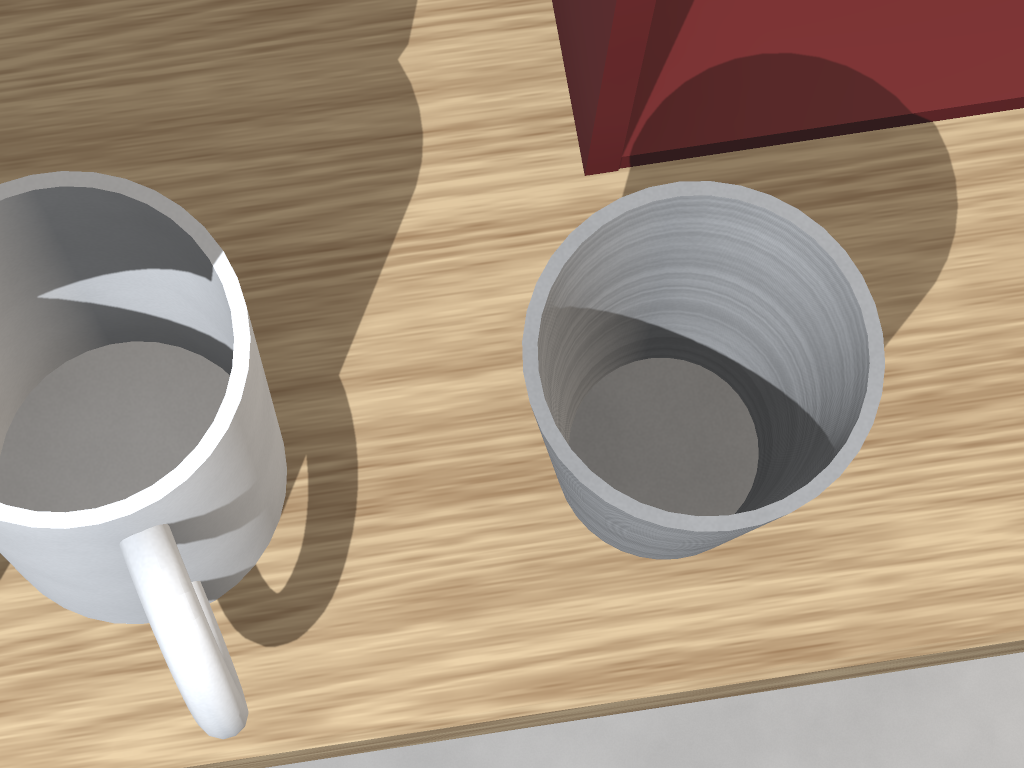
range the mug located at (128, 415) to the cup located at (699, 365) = 5.1 inches
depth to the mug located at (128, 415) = 21.0 inches
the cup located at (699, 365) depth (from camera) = 21.3 inches
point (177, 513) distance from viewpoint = 17.3 inches
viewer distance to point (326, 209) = 21.7 inches
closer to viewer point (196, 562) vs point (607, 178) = point (196, 562)
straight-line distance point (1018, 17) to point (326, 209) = 6.7 inches
